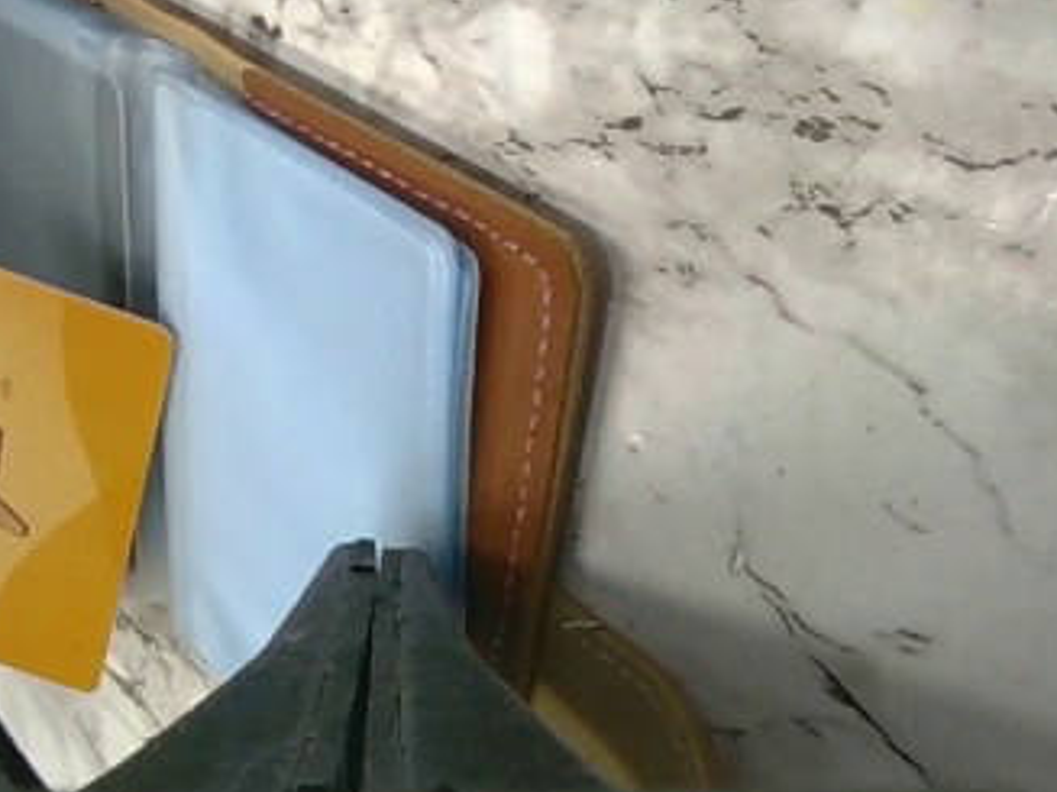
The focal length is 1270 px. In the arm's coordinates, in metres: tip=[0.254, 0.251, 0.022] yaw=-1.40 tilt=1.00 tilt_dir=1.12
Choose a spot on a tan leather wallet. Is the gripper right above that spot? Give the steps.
Tan leather wallet: pixel (609, 699)
Going straight down, the gripper lands at: (455, 550)
Error right in the picture ≈ 0.028 m
Error up in the picture ≈ -0.006 m
Picture right, in the arm's axes = (cos(yaw), sin(yaw)) = (cos(-1.40), sin(-1.40)) = (0.170, -0.985)
Picture up, in the arm's axes = (-sin(yaw), cos(yaw)) = (0.985, 0.170)
Move = error right × picture right + error up × picture up = 0.028 × (0.170, -0.985) + (-0.006) × (0.985, 0.170) = (-0.001, -0.029) m
Goal = tip + move = (0.254, 0.251) + (-0.001, -0.029) = (0.253, 0.222) m
Distance to move = √((-0.001)² + (-0.029)²) = 0.029 m
Lined up (within 0.02 m)? 0.029 ≥ 0.02, so no
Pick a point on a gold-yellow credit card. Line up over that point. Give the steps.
Gold-yellow credit card: pixel (8, 399)
Going straight down, the gripper lands at: (455, 550)
Error right in the picture ≈ -0.071 m
Error up in the picture ≈ 0.007 m
Picture right, in the arm's axes = (cos(yaw), sin(yaw)) = (cos(-1.40), sin(-1.40)) = (0.170, -0.985)
Picture up, in the arm's axes = (-sin(yaw), cos(yaw)) = (0.985, 0.170)
Move = error right × picture right + error up × picture up = -0.071 × (0.170, -0.985) + 0.007 × (0.985, 0.170) = (-0.005, 0.071) m
Goal = tip + move = (0.254, 0.251) + (-0.005, 0.071) = (0.249, 0.322) m
Distance to move = √((-0.005)² + 0.071²) = 0.071 m
Lined up already (within 0.02 m)? 0.071 ≥ 0.02, so no
